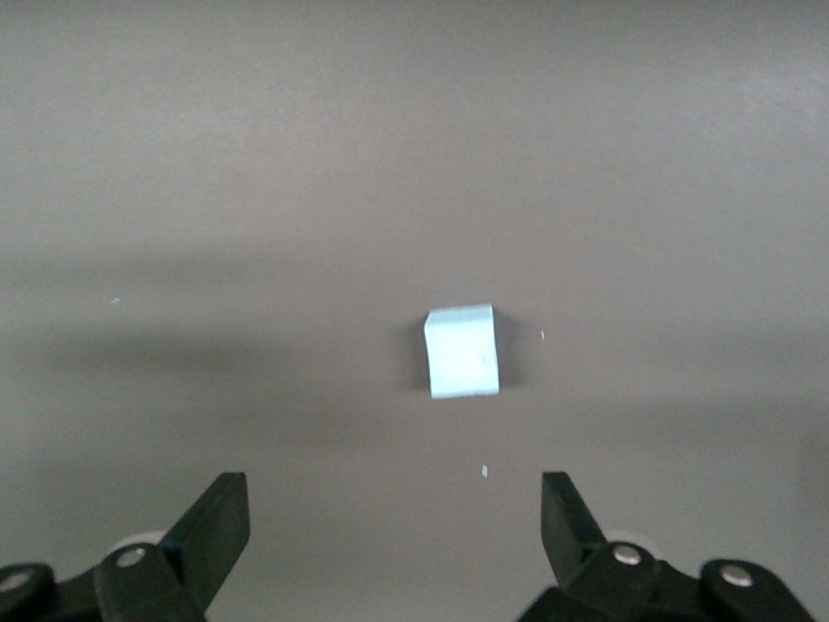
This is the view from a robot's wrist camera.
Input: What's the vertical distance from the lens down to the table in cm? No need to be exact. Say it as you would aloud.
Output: forty-six centimetres
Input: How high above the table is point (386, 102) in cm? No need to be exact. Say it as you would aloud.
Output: zero centimetres
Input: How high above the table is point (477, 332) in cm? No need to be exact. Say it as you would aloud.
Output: six centimetres
